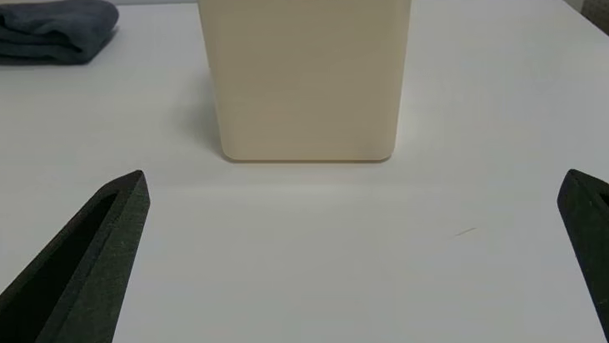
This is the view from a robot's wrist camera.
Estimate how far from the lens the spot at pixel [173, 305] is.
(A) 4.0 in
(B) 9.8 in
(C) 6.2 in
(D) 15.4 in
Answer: B
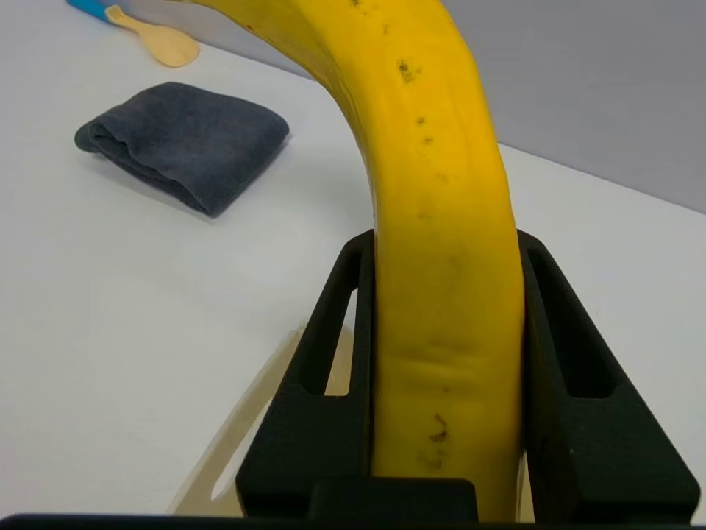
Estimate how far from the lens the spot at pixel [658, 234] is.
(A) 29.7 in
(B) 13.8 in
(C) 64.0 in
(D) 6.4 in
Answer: B
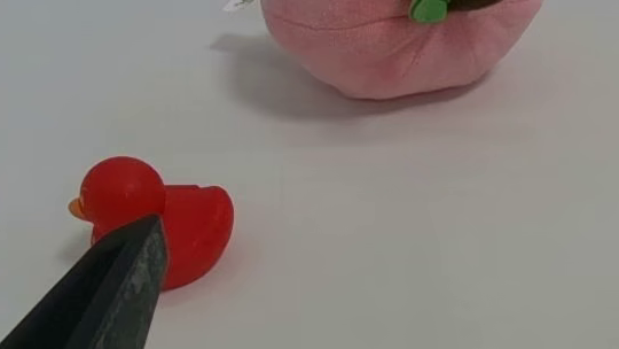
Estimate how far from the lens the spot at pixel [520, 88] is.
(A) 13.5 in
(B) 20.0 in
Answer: A
